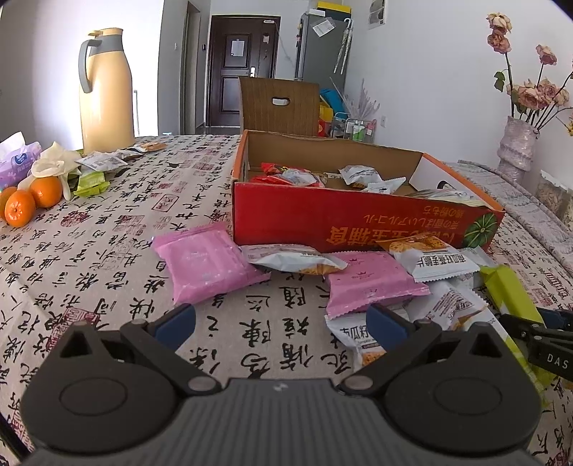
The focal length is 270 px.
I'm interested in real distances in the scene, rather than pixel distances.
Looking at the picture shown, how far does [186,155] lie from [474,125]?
1.164 meters

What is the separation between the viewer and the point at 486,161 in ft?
2.739

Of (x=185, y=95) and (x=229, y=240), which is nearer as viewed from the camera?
(x=229, y=240)

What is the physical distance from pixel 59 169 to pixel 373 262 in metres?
0.436

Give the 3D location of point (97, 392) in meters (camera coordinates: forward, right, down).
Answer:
(0.045, -0.044, 0.037)

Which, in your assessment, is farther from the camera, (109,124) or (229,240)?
(109,124)

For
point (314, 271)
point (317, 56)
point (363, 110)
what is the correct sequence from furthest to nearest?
1. point (317, 56)
2. point (363, 110)
3. point (314, 271)

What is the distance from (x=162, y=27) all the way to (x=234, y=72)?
88.93 inches

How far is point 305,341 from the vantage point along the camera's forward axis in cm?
17.5

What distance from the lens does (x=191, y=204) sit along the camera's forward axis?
1.068 ft

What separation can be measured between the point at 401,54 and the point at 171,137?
5.600ft

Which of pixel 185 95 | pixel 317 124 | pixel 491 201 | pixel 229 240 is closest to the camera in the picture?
pixel 229 240

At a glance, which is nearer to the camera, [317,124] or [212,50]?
[317,124]

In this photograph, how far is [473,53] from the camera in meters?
0.762

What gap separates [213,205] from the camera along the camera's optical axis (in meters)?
0.324

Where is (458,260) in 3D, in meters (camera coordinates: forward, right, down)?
(0.182, 0.143, 0.016)

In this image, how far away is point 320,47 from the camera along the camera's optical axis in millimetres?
2414

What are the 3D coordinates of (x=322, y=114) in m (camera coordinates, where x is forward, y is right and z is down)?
(2.454, 0.404, -1.257)

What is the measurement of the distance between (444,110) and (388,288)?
138.0 centimetres

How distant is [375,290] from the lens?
0.176 m

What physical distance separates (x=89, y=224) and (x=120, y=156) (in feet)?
0.813

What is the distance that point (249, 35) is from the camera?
11.701 ft

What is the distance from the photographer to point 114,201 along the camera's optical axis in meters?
0.316
